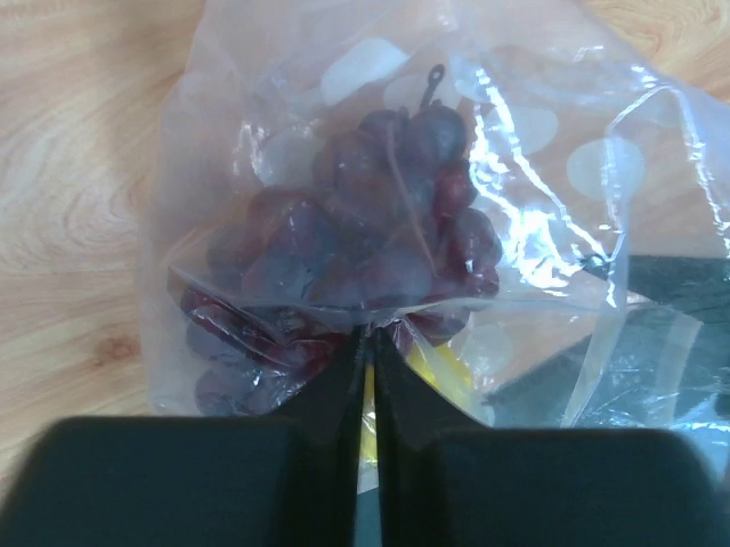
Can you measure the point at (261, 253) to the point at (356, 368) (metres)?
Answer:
Roughly 0.05 metres
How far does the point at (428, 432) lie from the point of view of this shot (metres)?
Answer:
Roughly 0.07 metres
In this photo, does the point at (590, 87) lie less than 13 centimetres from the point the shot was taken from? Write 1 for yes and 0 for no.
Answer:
0
